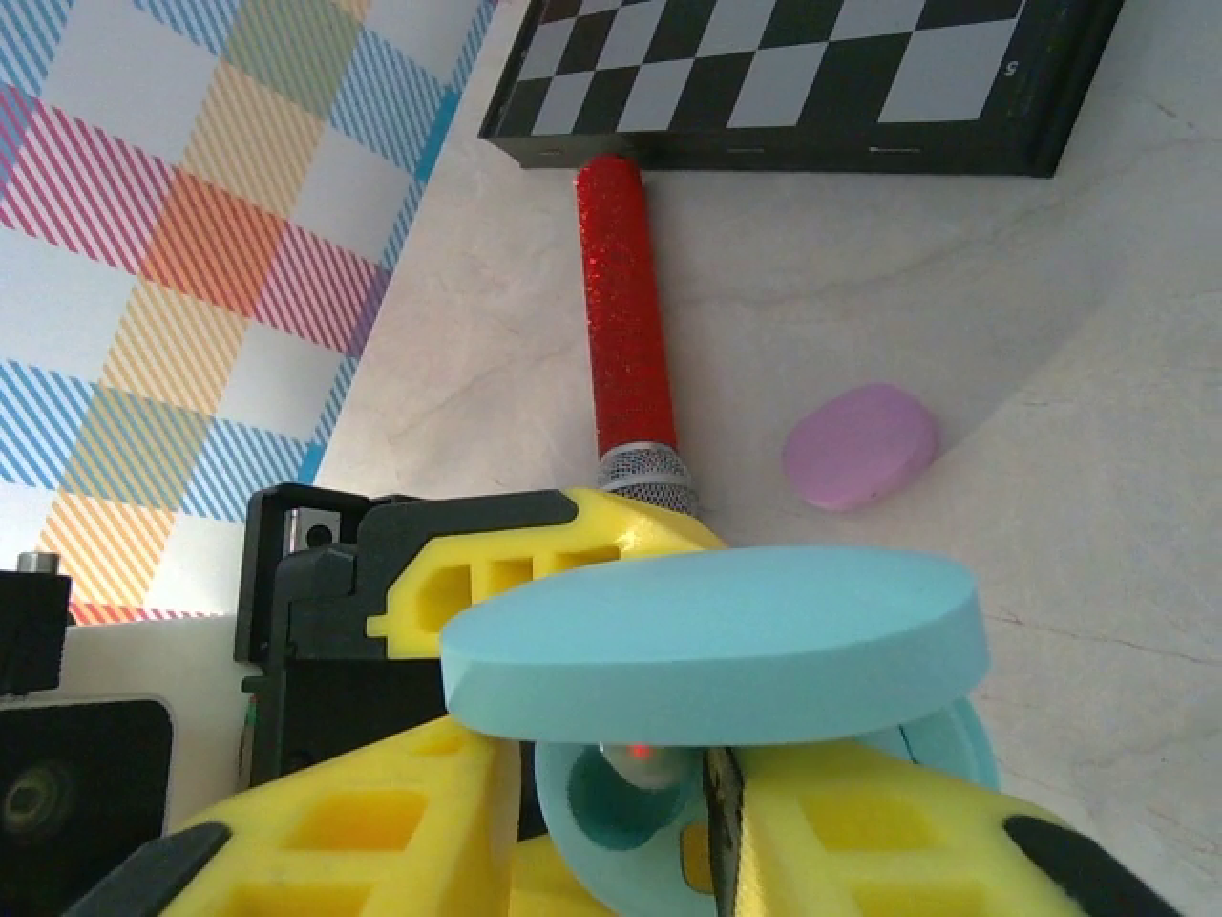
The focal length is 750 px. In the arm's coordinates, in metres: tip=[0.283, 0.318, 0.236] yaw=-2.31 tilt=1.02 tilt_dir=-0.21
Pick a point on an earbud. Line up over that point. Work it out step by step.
Earbud: at (650, 767)
Going straight down, the gripper lands at: (641, 744)
Error right in the image ≈ 0.001 m
Error up in the image ≈ -0.003 m
Image right, in the arm's axes = (cos(yaw), sin(yaw)) = (cos(-2.31), sin(-2.31)) = (-0.674, -0.739)
Image up, in the arm's axes = (-sin(yaw), cos(yaw)) = (0.739, -0.674)
Move = error right · image right + error up · image up = 0.001 · (-0.674, -0.739) + (-0.003) · (0.739, -0.674) = (-0.003, 0.001) m
Goal = tip + move = (0.283, 0.318) + (-0.003, 0.001) = (0.280, 0.319) m
Distance to move = √((-0.003)² + 0.001²) = 0.003 m
Lined up already (within 0.02 m)? 0.003 < 0.02, so yes
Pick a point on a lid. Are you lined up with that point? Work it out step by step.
Lid: at (716, 640)
Going straight down, the gripper lands at: (641, 744)
Error right in the image ≈ 0.028 m
Error up in the image ≈ 0.008 m
Image right, in the arm's axes = (cos(yaw), sin(yaw)) = (cos(-2.31), sin(-2.31)) = (-0.674, -0.739)
Image up, in the arm's axes = (-sin(yaw), cos(yaw)) = (0.739, -0.674)
Move = error right · image right + error up · image up = 0.028 · (-0.674, -0.739) + 0.008 · (0.739, -0.674) = (-0.013, -0.026) m
Goal = tip + move = (0.283, 0.318) + (-0.013, -0.026) = (0.270, 0.292) m
Distance to move = √((-0.013)² + (-0.026)²) = 0.029 m
Lined up (within 0.02 m)? 0.029 ≥ 0.02, so no
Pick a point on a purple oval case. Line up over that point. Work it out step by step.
Purple oval case: at (860, 446)
Going straight down, the gripper lands at: (641, 744)
Error right in the image ≈ -0.034 m, ignoring height (the point only appears right of the landing spot because of the viewpoint)
Error up in the image ≈ 0.110 m
Image right, in the arm's axes = (cos(yaw), sin(yaw)) = (cos(-2.31), sin(-2.31)) = (-0.674, -0.739)
Image up, in the arm's axes = (-sin(yaw), cos(yaw)) = (0.739, -0.674)
Move = error right · image right + error up · image up = -0.034 · (-0.674, -0.739) + 0.110 · (0.739, -0.674) = (0.104, -0.049) m
Goal = tip + move = (0.283, 0.318) + (0.104, -0.049) = (0.387, 0.269) m
Distance to move = √(0.104² + (-0.049)²) = 0.115 m
Lined up already (within 0.02 m)? 0.115 ≥ 0.02, so no
